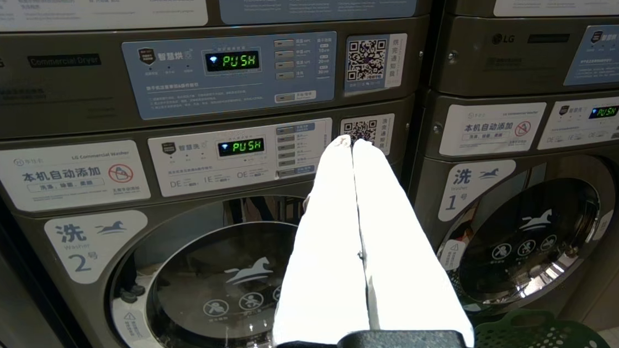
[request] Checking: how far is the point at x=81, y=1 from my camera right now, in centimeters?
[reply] Approx. 41.2 centimeters.
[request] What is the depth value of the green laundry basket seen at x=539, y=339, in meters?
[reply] Approx. 0.989 meters.
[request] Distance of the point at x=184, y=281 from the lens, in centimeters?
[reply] Approx. 71.1 centimeters.
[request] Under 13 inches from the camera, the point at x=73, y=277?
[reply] No.
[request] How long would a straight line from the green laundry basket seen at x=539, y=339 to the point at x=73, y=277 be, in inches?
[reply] Approx. 45.3 inches.
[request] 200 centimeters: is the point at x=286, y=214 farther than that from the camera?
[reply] No.
